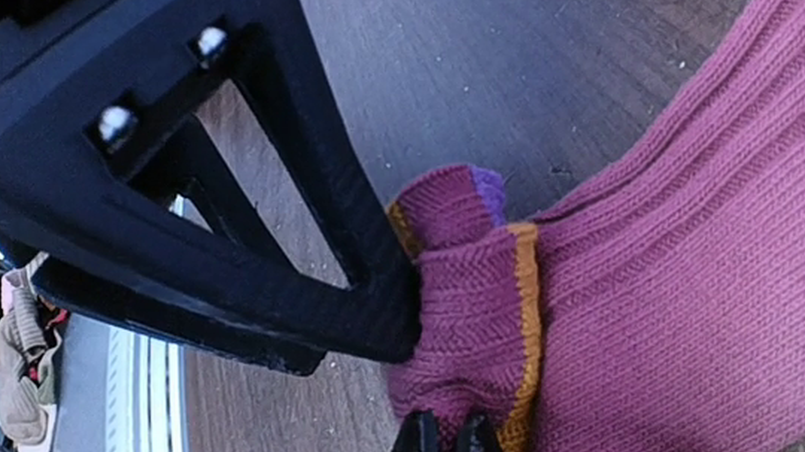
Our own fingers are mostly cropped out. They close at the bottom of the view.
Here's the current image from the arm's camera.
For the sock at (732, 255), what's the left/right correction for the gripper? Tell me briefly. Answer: 4.9 cm to the right, more or less.
